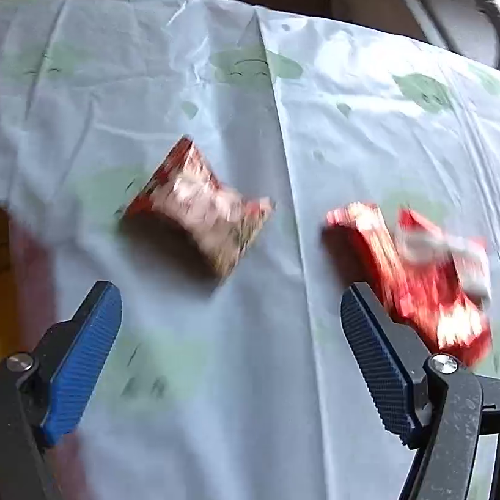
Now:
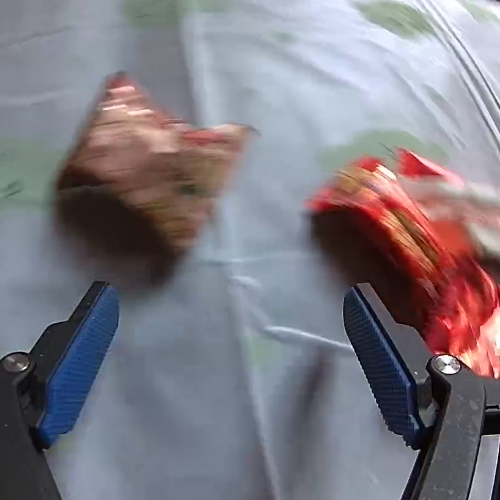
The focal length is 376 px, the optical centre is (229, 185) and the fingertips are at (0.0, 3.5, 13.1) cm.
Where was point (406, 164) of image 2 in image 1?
[402, 217]
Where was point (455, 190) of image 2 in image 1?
[434, 240]
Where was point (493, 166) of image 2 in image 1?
[479, 222]
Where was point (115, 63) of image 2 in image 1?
[215, 117]
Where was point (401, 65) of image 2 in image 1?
[424, 135]
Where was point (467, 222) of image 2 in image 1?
[440, 264]
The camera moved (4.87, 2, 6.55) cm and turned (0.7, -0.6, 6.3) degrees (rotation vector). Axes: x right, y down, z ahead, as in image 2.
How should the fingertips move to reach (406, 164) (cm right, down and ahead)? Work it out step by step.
In image 1: (402, 217)
Lens distortion: too large to triangulate
Estimated depth ≈ 15.2 cm
Right of the camera ≈ 7.8 cm
Down from the camera ≈ -0.9 cm
From the fingertips = (right, down, depth) - fingertips = (7.8, -0.9, 15.2) - (0.0, 3.5, 13.1) = (7.8, -4.4, 2.1) cm
If I closed now, would that point be between the fingertips? no
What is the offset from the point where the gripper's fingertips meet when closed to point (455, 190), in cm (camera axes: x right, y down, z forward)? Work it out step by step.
In image 1: (434, 240)
Lens distortion: too large to triangulate
Estimated depth ≈ 14.2 cm
Right of the camera ≈ 9.9 cm
Down from the camera ≈ 0.2 cm
From the fingertips = (right, down, depth) - fingertips = (9.9, 0.2, 14.2) - (0.0, 3.5, 13.1) = (9.9, -3.3, 1.1) cm
If I closed now, would that point be between the fingertips? no
